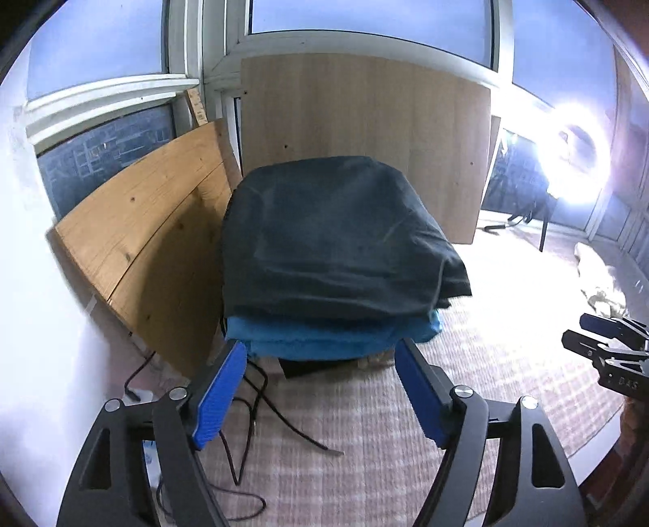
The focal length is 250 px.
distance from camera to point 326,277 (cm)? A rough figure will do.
21
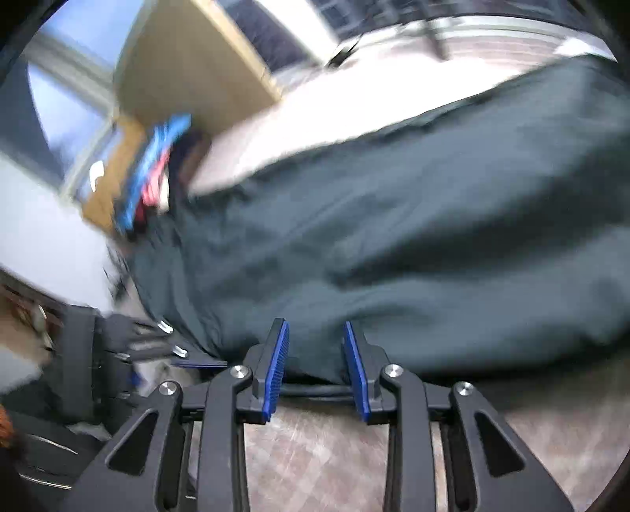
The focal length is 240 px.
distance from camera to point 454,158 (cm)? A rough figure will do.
15
